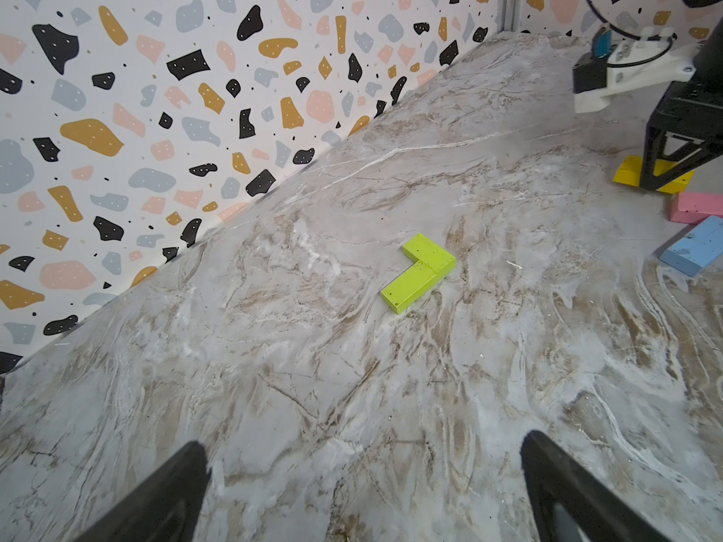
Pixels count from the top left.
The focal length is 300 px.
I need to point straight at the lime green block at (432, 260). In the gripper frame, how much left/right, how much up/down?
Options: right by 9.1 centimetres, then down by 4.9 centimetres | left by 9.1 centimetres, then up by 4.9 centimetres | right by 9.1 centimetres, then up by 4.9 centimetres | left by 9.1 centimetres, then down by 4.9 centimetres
right by 9.1 centimetres, then down by 4.9 centimetres
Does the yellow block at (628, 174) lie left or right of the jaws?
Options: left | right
right
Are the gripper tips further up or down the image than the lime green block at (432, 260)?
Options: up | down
down
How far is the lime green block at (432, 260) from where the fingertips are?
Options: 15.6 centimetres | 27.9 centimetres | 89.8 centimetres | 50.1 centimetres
27.9 centimetres
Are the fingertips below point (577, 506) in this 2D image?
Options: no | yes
no
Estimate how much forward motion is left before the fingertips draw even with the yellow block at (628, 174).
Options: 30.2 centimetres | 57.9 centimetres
30.2 centimetres
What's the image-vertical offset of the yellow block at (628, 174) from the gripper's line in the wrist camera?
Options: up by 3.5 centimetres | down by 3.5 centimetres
up by 3.5 centimetres
